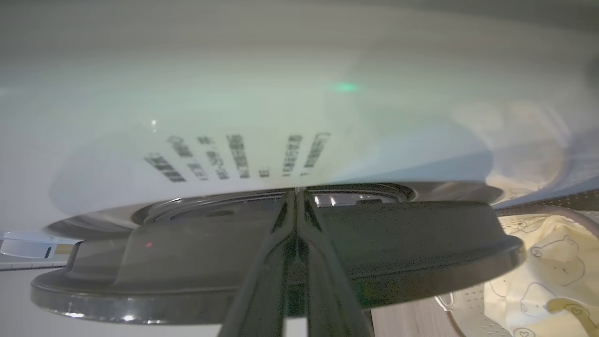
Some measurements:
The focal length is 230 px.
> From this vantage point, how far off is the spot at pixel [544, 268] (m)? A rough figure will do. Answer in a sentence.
The distance between the lens and the spot at pixel [544, 268] is 0.28 m.
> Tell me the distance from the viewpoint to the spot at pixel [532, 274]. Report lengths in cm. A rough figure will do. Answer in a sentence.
From the lens, the spot at pixel [532, 274] is about 28 cm away.
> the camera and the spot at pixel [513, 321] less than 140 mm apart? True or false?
False
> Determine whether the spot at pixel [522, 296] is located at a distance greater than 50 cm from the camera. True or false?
False
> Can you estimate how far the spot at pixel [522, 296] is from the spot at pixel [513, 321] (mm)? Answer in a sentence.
The distance of the spot at pixel [513, 321] from the spot at pixel [522, 296] is about 54 mm.
